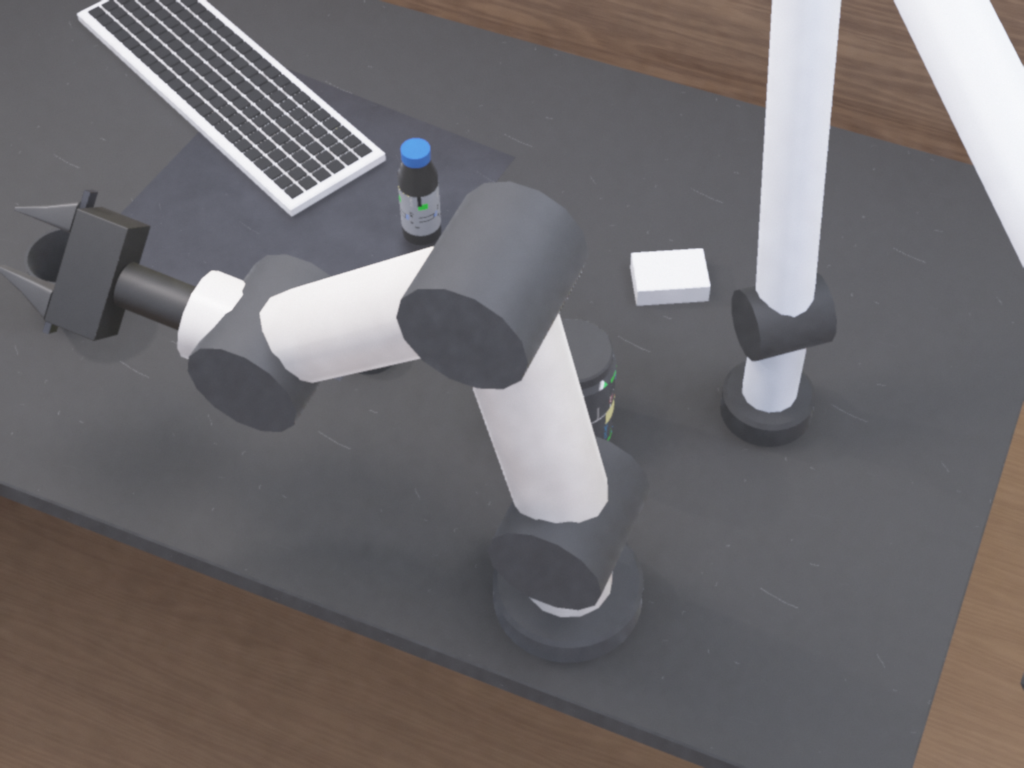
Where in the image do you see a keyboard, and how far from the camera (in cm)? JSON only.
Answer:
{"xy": [236, 97], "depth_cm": 187.9}

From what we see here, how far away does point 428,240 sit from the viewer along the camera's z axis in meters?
1.755

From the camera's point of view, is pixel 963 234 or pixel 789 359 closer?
pixel 789 359

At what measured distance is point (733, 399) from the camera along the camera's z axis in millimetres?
1585

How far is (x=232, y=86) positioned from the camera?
1.894 meters

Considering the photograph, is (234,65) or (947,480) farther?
(234,65)

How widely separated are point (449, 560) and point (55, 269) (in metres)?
0.525

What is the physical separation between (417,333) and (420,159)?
0.529 metres

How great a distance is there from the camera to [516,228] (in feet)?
3.791

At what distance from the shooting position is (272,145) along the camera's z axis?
1.830 metres

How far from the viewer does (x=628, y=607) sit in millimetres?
1446

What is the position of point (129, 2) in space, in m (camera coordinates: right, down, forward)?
(-0.462, -0.461, 1.983)

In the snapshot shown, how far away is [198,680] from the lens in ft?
7.156

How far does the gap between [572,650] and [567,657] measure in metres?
0.013

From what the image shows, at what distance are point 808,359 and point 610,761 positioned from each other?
698 millimetres

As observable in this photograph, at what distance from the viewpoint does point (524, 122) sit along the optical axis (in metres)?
1.873

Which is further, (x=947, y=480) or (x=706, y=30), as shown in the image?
(x=706, y=30)

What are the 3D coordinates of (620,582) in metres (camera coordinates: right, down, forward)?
(0.097, 0.177, 1.462)
